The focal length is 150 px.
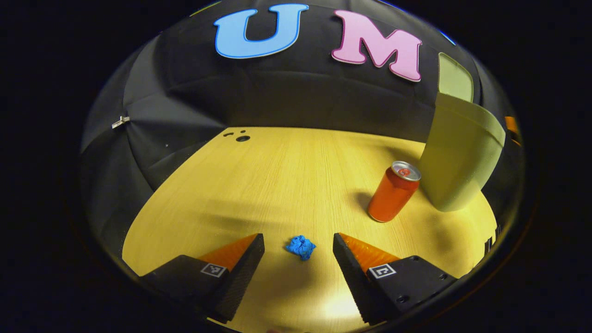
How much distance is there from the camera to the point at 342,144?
0.494 meters

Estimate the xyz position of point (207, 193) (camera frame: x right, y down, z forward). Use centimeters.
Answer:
(-18.9, 5.4, 27.4)

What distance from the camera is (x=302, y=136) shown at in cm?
54.6

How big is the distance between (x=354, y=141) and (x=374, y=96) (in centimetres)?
22.0

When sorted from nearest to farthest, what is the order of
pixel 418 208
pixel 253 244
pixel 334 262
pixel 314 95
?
1. pixel 253 244
2. pixel 334 262
3. pixel 418 208
4. pixel 314 95

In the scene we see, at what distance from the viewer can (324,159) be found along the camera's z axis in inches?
16.06

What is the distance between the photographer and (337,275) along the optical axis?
0.484 feet

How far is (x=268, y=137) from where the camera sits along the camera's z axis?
530 mm

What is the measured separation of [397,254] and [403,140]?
65.2cm

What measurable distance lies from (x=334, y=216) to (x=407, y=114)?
57.5cm

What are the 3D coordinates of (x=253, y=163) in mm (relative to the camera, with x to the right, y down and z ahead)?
(-113, -21, 377)

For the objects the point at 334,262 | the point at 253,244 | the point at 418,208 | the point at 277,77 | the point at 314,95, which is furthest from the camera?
the point at 314,95

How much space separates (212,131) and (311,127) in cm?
45.2

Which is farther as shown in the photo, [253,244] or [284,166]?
[284,166]

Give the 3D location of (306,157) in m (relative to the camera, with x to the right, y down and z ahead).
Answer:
(0.030, -0.043, 0.413)

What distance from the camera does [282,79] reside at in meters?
0.424

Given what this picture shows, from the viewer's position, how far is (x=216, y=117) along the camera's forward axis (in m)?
0.553

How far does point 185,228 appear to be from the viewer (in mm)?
189

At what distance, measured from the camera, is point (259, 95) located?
1.573 feet

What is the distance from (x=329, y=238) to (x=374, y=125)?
1.810ft

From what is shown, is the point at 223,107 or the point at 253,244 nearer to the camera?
the point at 253,244

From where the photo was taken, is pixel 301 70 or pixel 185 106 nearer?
pixel 301 70

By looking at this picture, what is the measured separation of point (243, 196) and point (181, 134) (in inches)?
21.68
